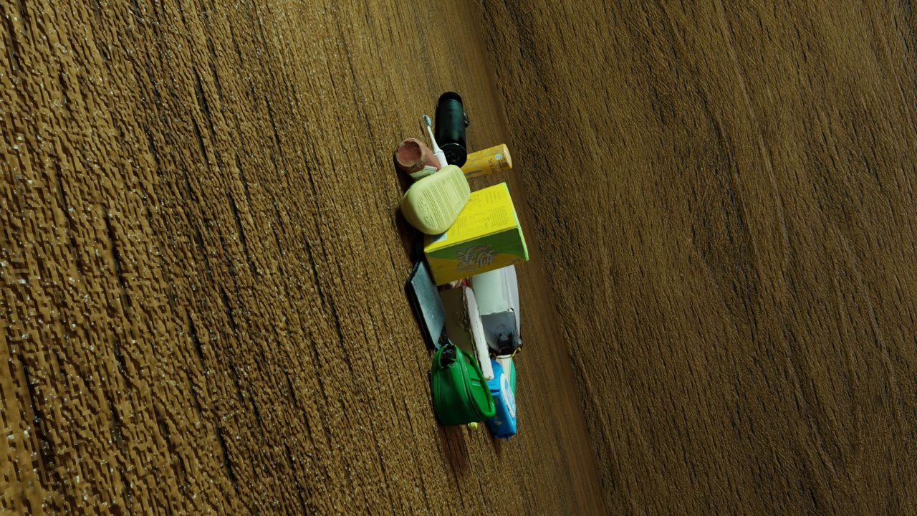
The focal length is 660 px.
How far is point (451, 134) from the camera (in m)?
1.466
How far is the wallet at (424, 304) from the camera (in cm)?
102.7
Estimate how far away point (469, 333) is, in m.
1.101
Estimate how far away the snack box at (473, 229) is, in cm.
112.4
